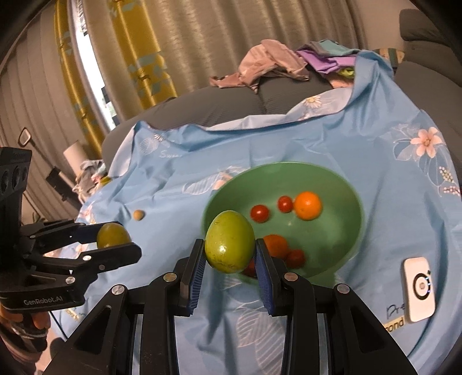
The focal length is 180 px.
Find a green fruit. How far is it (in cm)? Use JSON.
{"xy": [230, 237], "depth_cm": 10.1}
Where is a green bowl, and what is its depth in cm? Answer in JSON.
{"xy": [328, 240], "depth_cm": 22.5}
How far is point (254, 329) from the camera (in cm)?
16.5
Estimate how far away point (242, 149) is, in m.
0.51
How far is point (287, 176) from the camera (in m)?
0.28
